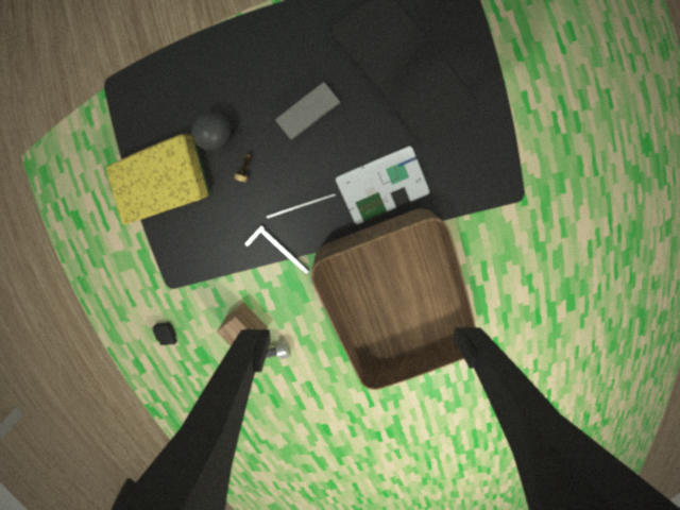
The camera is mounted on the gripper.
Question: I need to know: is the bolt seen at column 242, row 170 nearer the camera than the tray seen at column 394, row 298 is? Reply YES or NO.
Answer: YES

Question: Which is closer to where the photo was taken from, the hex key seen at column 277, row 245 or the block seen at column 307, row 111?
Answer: the block

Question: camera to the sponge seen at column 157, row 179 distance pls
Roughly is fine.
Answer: around 13 inches

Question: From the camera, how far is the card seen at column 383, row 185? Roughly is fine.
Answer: around 14 inches

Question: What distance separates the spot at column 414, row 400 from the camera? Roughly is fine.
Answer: around 17 inches

